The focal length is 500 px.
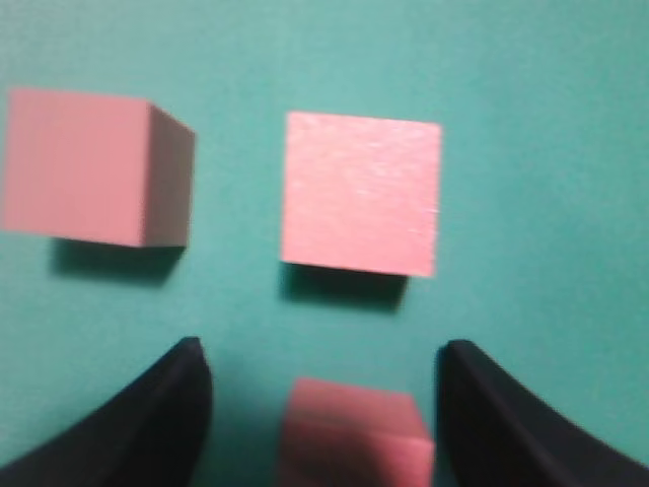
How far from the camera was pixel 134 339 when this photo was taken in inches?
5.03

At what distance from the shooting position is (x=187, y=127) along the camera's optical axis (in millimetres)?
121

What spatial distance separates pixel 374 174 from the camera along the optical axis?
0.098 m

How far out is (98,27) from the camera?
13.2 centimetres

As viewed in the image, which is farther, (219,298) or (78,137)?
(219,298)

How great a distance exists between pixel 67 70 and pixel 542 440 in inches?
5.37

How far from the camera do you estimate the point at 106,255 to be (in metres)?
0.129

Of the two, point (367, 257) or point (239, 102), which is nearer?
point (367, 257)

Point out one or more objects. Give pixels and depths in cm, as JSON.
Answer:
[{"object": "cube", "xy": [355, 430], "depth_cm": 9.6}]

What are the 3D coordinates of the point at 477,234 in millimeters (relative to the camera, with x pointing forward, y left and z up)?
(123, -37, -2)

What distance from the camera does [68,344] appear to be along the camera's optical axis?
12.9 cm

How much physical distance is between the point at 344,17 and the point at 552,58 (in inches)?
2.06

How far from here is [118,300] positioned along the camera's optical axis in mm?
128

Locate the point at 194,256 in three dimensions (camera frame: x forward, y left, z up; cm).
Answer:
(12.7, 3.4, -0.8)

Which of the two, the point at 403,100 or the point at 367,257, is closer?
the point at 367,257

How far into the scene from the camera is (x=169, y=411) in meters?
0.091

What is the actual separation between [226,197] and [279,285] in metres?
0.026
